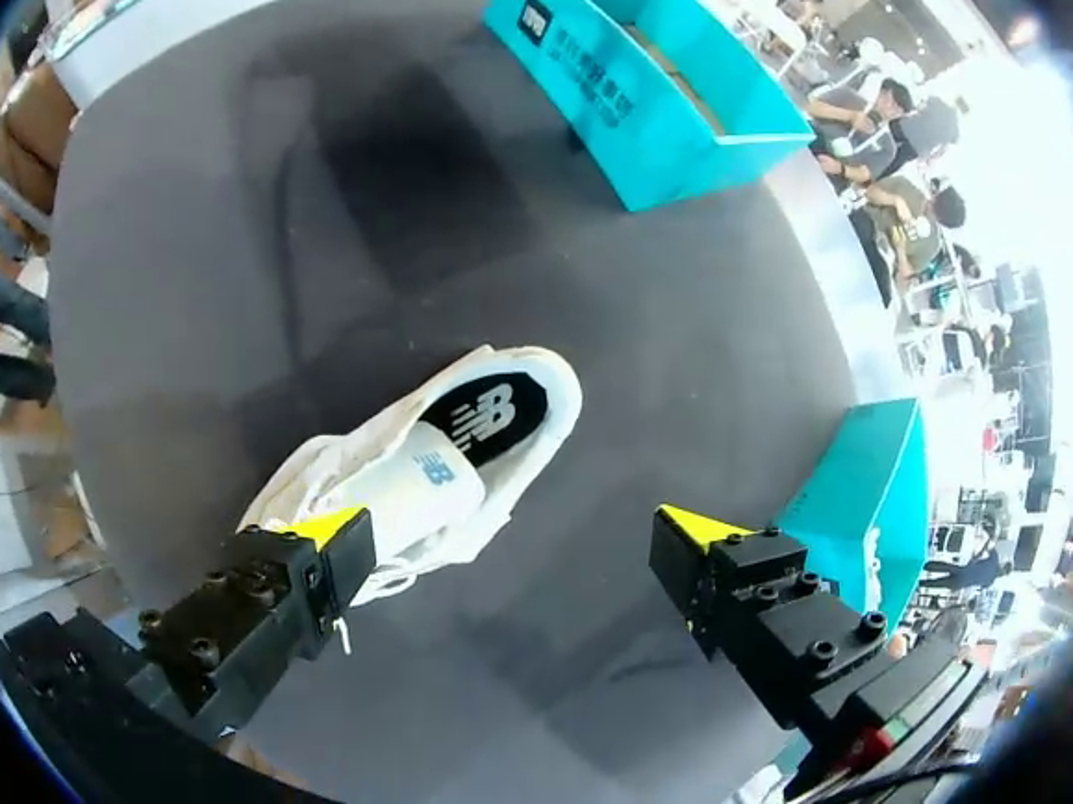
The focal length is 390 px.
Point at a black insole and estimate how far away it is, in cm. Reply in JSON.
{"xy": [490, 414], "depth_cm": 23.8}
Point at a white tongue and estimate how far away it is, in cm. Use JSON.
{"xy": [423, 489], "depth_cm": 20.6}
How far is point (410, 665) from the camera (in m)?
0.255
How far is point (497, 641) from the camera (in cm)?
27.9
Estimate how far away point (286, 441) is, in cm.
26.0
